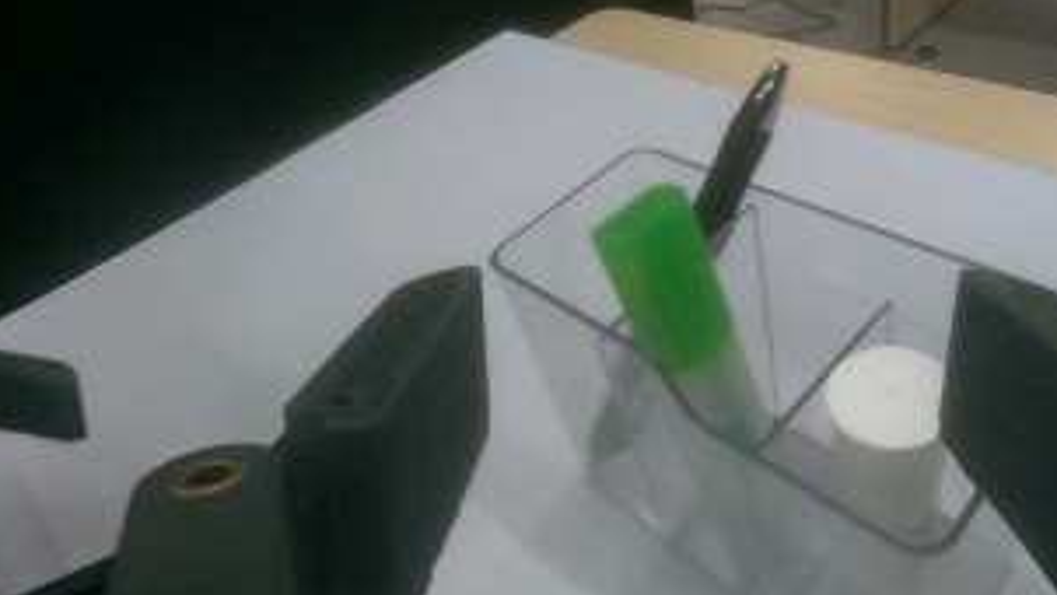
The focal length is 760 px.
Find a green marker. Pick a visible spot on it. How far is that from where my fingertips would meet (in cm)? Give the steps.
Where the fingertips would meet: pixel (706, 310), depth: about 11.2 cm
Green marker: pixel (649, 239), depth: about 16.8 cm
Ahead = object depth - fingertip depth = 16.8 - 11.2 = 5.6 cm
Right of the fingertips: about -0.8 cm
Down from the fingertips: about -1.2 cm
Distance = sqrt(ahead^2 + right^2 + down^2) = sqrt(5.6^2 + (-0.8)^2 + (-1.2)^2) = 5.8 cm
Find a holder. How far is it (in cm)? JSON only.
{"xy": [880, 593], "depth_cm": 15.6}
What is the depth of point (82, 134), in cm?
73.1
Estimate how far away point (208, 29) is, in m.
0.788
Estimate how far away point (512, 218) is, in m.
0.392
